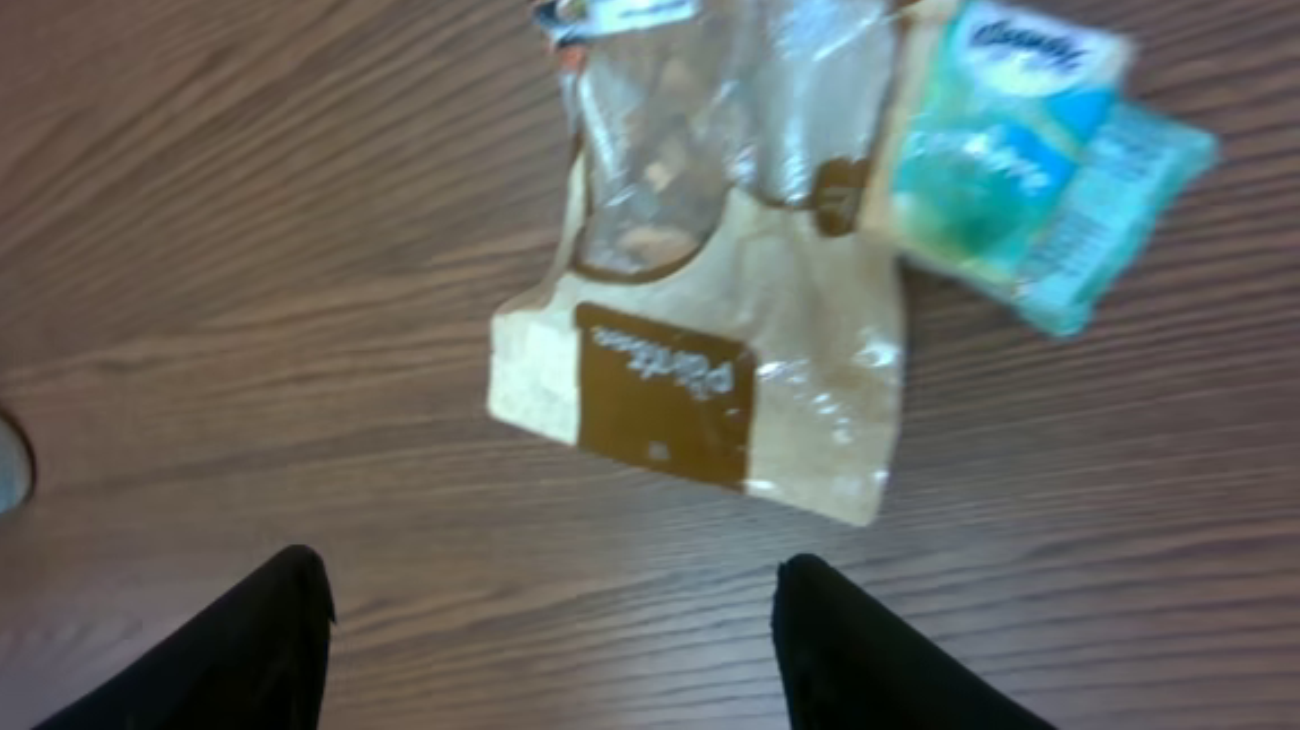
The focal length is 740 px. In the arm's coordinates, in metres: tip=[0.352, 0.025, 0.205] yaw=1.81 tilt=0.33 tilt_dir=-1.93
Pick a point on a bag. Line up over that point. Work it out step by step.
Bag: pixel (724, 324)
Spot straight below the gripper: (703, 315)
Offset right in the picture ≈ 0.007 m
Offset up in the picture ≈ -0.002 m
Picture right, in the arm's axes = (cos(yaw), sin(yaw)) = (cos(1.81), sin(1.81)) = (-0.237, 0.972)
Picture up, in the arm's axes = (-sin(yaw), cos(yaw)) = (-0.972, -0.237)
Move = offset right · picture right + offset up · picture up = 0.007 · (-0.237, 0.972) + (-0.002) · (-0.972, -0.237) = (0.000, 0.007) m
New position = tip + move = (0.352, 0.025) + (0.000, 0.007) = (0.352, 0.032) m
Length of the move = √(0.000² + 0.007²) = 0.007 m
Lined up before moving (within 0.02 m)? 0.007 < 0.02, so yes
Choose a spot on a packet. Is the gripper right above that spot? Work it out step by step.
Packet: pixel (1041, 154)
Spot straight below the gripper: (703, 315)
Offset right in the picture ≈ 0.091 m
Offset up in the picture ≈ 0.054 m
Picture right, in the arm's axes = (cos(yaw), sin(yaw)) = (cos(1.81), sin(1.81)) = (-0.237, 0.972)
Picture up, in the arm's axes = (-sin(yaw), cos(yaw)) = (-0.972, -0.237)
Move = offset right · picture right + offset up · picture up = 0.091 · (-0.237, 0.972) + 0.054 · (-0.972, -0.237) = (-0.074, 0.076) m
New position = tip + move = (0.352, 0.025) + (-0.074, 0.076) = (0.278, 0.101) m
Length of the move = √((-0.074)² + 0.076²) = 0.106 m
Lined up (within 0.02 m)? 0.106 ≥ 0.02, so no
